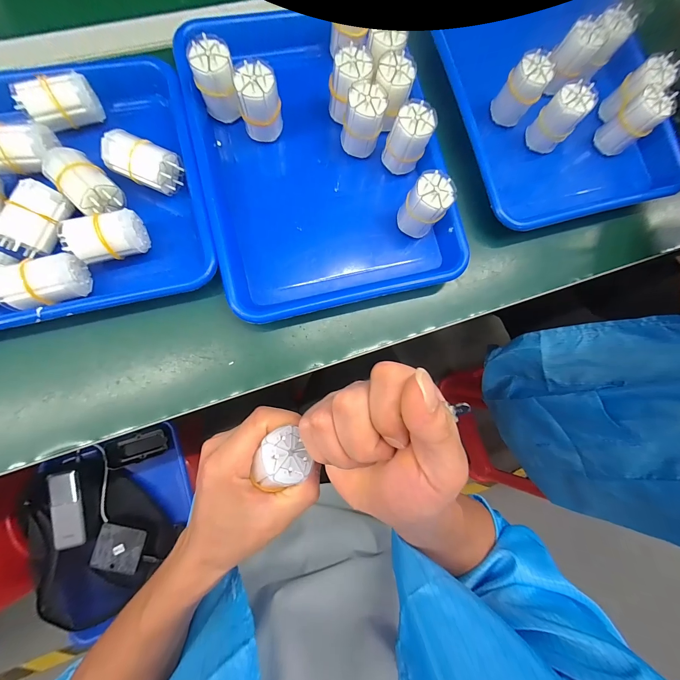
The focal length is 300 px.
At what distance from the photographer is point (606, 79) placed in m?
0.379

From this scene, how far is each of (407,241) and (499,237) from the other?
0.109 m

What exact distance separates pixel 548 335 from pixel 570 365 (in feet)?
0.204

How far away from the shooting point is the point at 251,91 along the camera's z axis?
275 mm

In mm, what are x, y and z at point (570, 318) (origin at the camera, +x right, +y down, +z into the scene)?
(465, -43, 608)

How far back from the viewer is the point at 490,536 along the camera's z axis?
0.958 ft

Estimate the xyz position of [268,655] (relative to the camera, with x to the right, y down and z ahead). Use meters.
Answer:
(-0.058, 0.258, 0.245)

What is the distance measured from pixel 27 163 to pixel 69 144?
44mm

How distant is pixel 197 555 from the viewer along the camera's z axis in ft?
0.696

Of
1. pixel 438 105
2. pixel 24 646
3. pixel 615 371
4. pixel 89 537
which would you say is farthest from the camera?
pixel 24 646

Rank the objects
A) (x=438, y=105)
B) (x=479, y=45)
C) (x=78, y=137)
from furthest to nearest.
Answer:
(x=479, y=45)
(x=438, y=105)
(x=78, y=137)

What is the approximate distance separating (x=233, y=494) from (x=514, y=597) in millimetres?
247

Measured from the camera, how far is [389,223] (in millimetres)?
352

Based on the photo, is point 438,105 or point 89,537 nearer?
point 438,105

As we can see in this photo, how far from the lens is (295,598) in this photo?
300 mm

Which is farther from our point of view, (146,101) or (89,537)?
(89,537)

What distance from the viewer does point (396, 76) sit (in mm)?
291

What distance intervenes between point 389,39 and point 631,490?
707mm

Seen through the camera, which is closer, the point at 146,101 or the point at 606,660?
the point at 606,660

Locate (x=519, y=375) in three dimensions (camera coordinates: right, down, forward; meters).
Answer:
(0.377, 0.075, 0.633)

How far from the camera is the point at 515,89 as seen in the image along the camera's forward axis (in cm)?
31.8

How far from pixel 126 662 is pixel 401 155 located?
50.1cm

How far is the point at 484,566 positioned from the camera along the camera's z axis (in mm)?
280
